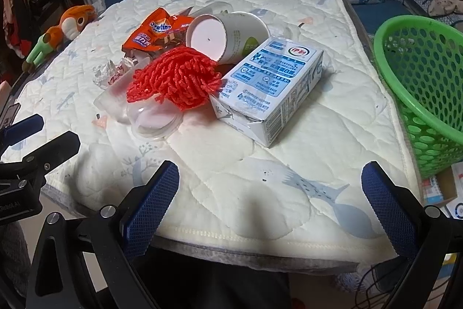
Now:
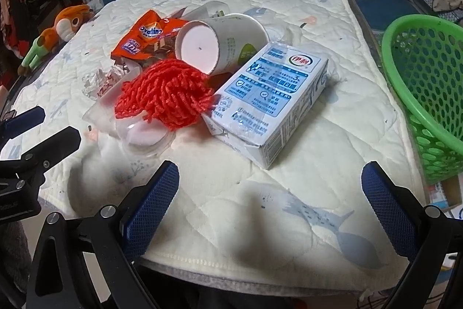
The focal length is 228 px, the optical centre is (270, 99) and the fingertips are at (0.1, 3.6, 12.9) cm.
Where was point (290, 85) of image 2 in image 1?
[289, 71]
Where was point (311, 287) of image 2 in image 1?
[310, 257]
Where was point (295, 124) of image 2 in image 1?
[293, 107]
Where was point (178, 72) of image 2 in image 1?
[190, 57]
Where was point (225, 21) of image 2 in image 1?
[231, 16]
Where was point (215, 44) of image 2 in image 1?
[223, 35]
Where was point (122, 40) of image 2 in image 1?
[132, 34]
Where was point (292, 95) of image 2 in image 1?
[291, 79]
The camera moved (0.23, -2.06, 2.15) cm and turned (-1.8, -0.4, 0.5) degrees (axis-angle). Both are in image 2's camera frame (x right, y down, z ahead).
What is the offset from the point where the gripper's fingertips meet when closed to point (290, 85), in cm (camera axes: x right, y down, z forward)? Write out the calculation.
In image 1: (289, 71)
Lens distortion: small
With the camera's turn undone = (289, 71) rotated by (1.8, 0.4, -0.5) degrees = (290, 64)
Parallax in y = 64 - 85 = -21 px
Pixels from centre = 64 - 99 = -35 px
Depth = (focal length * move down - pixels from centre * move ahead) / parallax = (228 * (-2.06) - (-35) * 2.15) / (-21) = (-469.68 - (-75.25)) / (-21) = -394.43 / (-21) = 18.8 cm
Right of the camera = (x - centre x) * depth / focal length = (290 - 270) * 18.8 / 228 = 1.6 cm
Down from the camera = (y - centre y) * depth / focal length = (85 - 99) * 18.8 / 228 = -1.2 cm
From the fingertips = (right, down, depth) - fingertips = (1.6, -1.2, 18.8) - (0.1, 3.6, 12.9) = (1.5, -4.8, 5.9) cm
Is that point where the fingertips would close? no
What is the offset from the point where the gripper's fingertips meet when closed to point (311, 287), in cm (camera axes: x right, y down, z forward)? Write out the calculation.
In image 1: (310, 257)
Lens distortion: too large to triangulate
Estimated depth: about 11.6 cm
Right of the camera: about 2.9 cm
Down from the camera: about 13.1 cm
From the fingertips = (right, down, depth) - fingertips = (2.9, 13.1, 11.6) - (0.1, 3.6, 12.9) = (2.8, 9.5, -1.3) cm
Is that point where the fingertips would close? no
